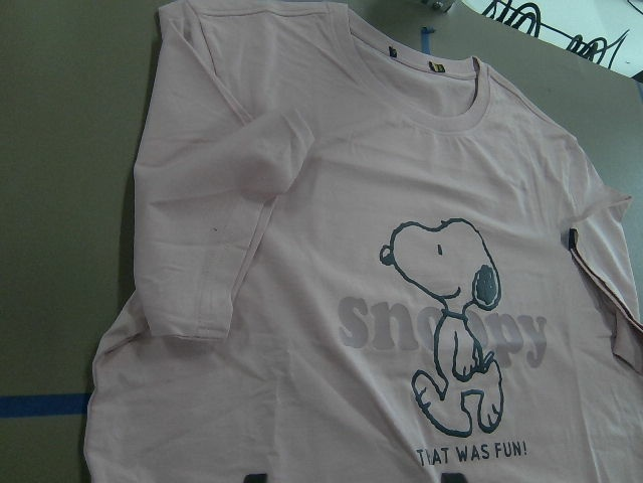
Give me the depth of the spot at (374, 441). In millimeters, please. Number only. -> 306
Let me know the depth of the spot at (250, 239). In millimeters, please. Number only. -> 313
Please identify which of the spot at (505, 341) and the spot at (55, 122) is nearest the camera. -> spot at (55, 122)
Let me know the depth of the spot at (173, 328). In millimeters, please. Number only. -> 263
So how far away from us is the spot at (396, 99) in this picture? In millimeters, please. Number only. -> 422
From the camera, how far is the spot at (403, 49)? In millimeters, please. Number only. -> 450
